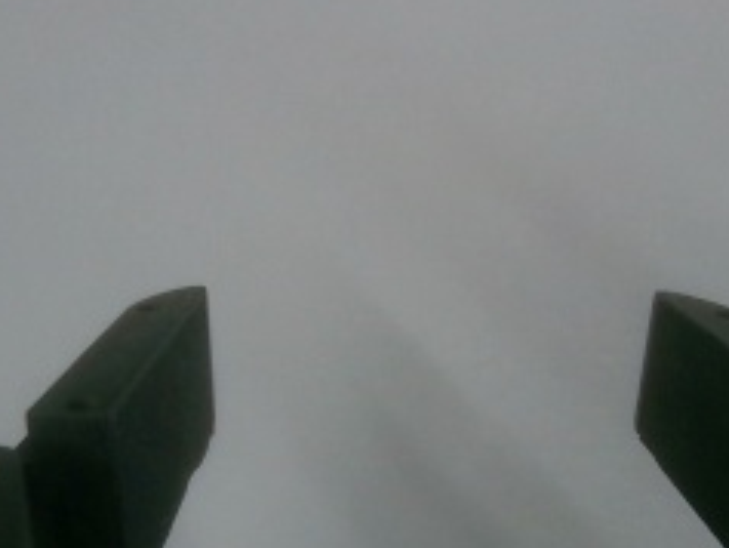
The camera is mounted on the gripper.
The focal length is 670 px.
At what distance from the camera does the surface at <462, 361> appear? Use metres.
0.175
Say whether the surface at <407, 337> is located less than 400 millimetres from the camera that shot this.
Yes.
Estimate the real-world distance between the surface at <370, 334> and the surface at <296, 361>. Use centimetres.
2.1
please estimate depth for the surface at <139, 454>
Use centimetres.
7.4
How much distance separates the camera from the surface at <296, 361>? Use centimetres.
17.7
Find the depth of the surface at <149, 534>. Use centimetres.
7.6
